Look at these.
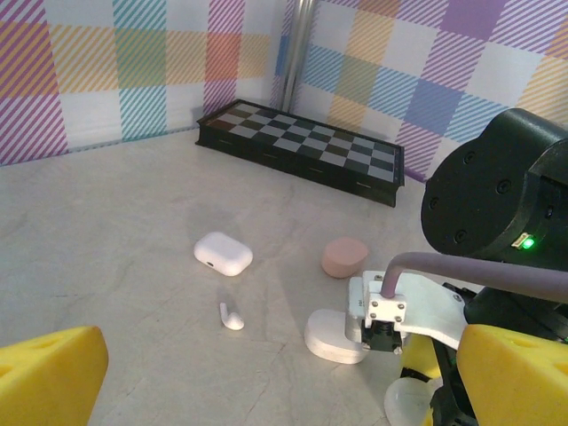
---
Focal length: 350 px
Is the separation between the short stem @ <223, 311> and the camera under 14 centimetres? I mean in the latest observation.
No.
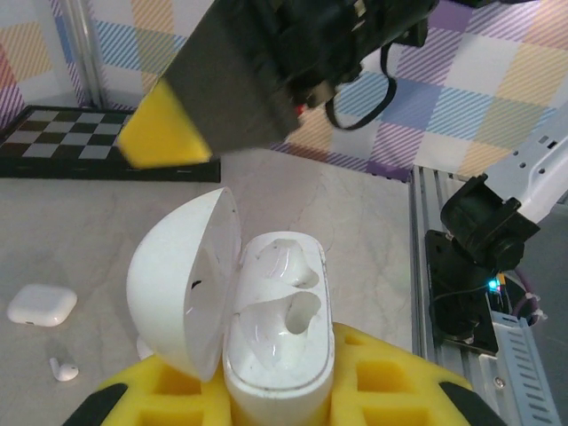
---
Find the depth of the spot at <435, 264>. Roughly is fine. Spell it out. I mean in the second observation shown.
Forty-eight centimetres.
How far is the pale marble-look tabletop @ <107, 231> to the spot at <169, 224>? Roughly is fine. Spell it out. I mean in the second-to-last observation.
Seven centimetres.
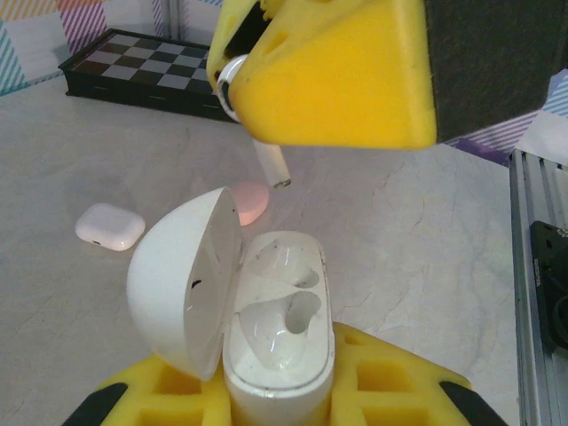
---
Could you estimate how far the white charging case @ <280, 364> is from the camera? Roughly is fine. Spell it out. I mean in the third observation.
Six centimetres.
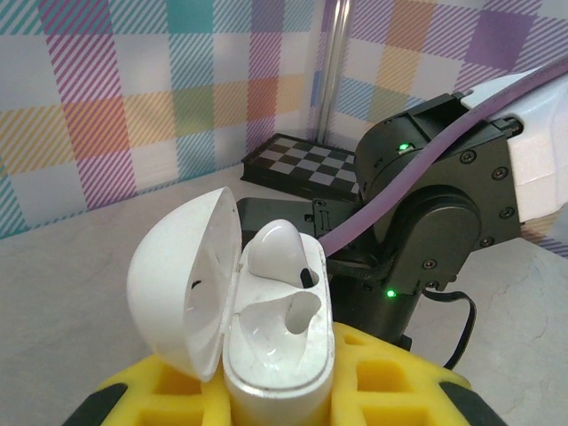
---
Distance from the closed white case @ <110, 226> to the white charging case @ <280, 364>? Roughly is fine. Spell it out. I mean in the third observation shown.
Thirty-one centimetres.
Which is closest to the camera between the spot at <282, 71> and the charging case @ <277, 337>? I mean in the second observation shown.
The charging case @ <277, 337>.
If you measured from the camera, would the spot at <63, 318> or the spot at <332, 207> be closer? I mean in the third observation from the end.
The spot at <63, 318>.
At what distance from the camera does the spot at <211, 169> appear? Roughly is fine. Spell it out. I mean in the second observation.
Fifty-seven centimetres.
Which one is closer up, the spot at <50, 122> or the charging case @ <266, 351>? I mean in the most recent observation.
The charging case @ <266, 351>.
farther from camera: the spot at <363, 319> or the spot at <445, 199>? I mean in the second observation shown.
The spot at <445, 199>.
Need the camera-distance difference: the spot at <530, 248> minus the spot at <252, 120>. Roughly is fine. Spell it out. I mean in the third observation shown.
Thirty-six centimetres.
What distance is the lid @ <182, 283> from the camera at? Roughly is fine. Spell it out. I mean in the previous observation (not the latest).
Five centimetres.
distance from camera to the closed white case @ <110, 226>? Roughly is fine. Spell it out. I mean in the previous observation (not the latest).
Thirty-three centimetres.
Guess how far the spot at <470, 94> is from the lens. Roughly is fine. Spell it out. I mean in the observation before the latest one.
Six centimetres.
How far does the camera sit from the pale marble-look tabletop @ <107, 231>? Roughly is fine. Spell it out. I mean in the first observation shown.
Thirty-nine centimetres.
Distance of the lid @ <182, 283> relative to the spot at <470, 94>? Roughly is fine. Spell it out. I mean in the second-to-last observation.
Six centimetres.
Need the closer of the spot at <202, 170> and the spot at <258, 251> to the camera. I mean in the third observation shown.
The spot at <258, 251>.
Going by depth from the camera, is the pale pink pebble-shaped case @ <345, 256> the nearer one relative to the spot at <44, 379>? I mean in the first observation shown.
No.
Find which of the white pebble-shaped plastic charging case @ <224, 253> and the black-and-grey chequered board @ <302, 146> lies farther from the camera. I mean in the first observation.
The black-and-grey chequered board.
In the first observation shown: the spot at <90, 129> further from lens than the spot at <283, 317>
Yes.
